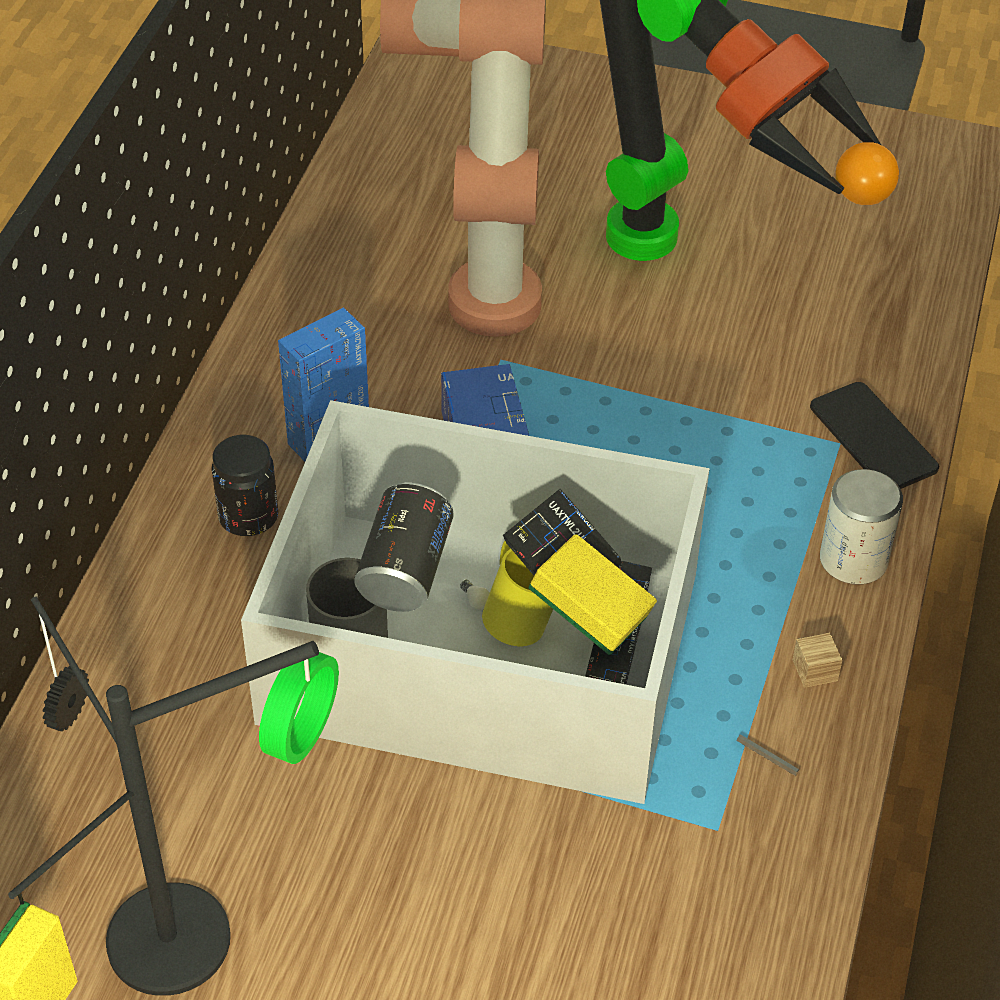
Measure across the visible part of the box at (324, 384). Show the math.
Actual span ≈ 9.5 cm
Edge pixels: (283, 388), (367, 380)
Apparent span = √((367 - 283)² + (388 - 380)²) = 84 px
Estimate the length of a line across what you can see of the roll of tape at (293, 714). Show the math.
Actual span ≈ 9.0 cm
Edge pixels: (277, 757), (319, 652)
Apparent span = √((319 - 277)² + (757 - 652)²) = 113 px
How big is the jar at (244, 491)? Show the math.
Actual span ≈ 11.2 cm
Edge pixels: (239, 435), (249, 535)
Apparent span = √((249 - 239)² + (535 - 435)²) = 100 px
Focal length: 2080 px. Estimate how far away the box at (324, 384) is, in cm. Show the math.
Depth = focal length · actual span / apparent span = 2080 · 9.5 / 84 = 235.2 cm
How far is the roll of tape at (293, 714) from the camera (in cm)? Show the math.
Depth = focal length · actual span / apparent span = 2080 · 9.0 / 113 = 165.7 cm
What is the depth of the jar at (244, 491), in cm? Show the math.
Depth = focal length · actual span / apparent span = 2080 · 11.2 / 100 = 233.0 cm
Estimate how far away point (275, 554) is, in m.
2.031
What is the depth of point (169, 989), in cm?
189.4
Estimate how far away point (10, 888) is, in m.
1.976
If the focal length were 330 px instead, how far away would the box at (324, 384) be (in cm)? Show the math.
Depth = focal length · actual span / apparent span = 330 · 9.5 / 84 = 37.3 cm
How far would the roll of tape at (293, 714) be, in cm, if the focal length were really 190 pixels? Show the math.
Depth = focal length · actual span / apparent span = 190 · 9.0 / 113 = 15.1 cm
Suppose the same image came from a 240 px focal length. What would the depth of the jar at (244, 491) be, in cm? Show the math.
Depth = focal length · actual span / apparent span = 240 · 11.2 / 100 = 26.9 cm
